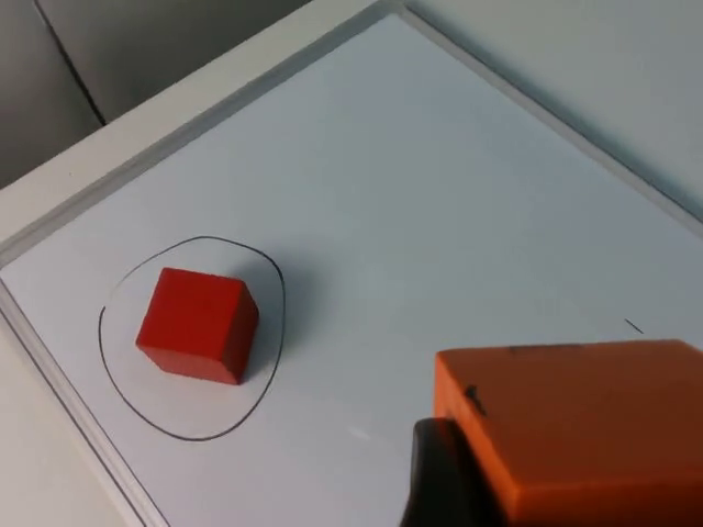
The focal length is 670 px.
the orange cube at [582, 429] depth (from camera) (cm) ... 9.8
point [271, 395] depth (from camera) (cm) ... 40.4
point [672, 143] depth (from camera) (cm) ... 48.5
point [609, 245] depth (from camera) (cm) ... 44.0
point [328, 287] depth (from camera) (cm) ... 43.7
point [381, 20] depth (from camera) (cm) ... 55.8
